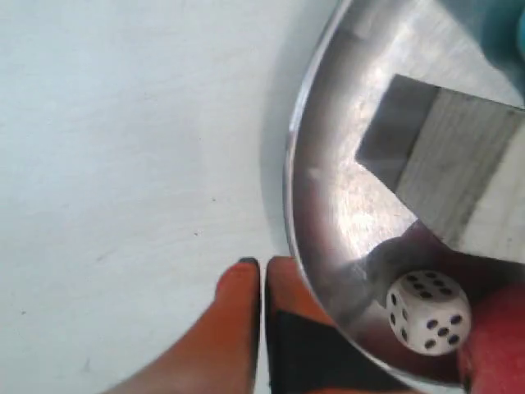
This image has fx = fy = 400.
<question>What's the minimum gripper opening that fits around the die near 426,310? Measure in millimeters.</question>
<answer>about 36 millimeters</answer>
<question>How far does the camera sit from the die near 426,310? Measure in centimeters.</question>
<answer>about 17.4 centimeters</answer>
